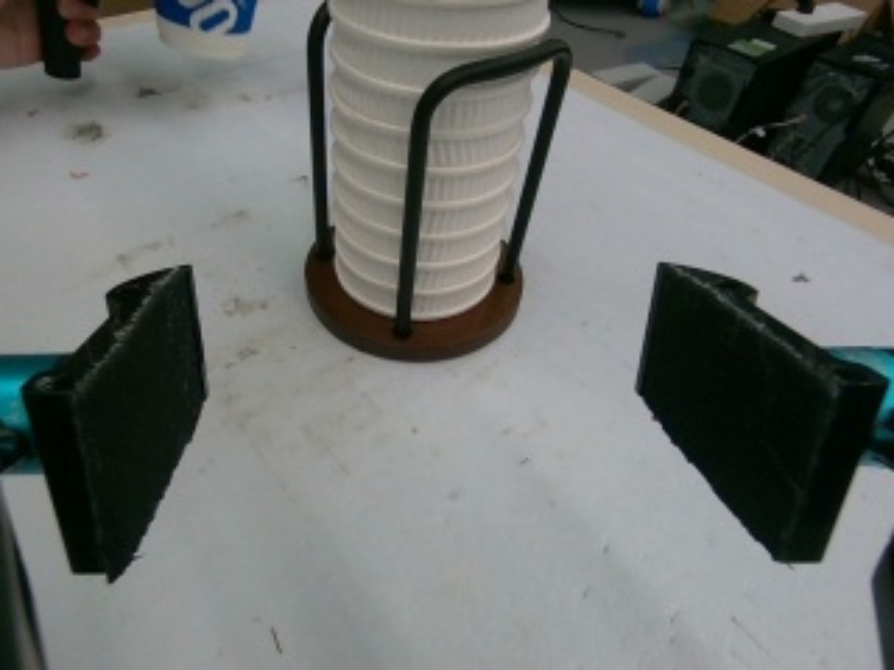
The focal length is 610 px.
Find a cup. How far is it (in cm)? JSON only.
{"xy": [210, 37], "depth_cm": 39.7}
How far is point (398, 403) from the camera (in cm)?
25.5
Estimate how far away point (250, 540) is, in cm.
21.1
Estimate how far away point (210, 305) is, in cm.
29.3
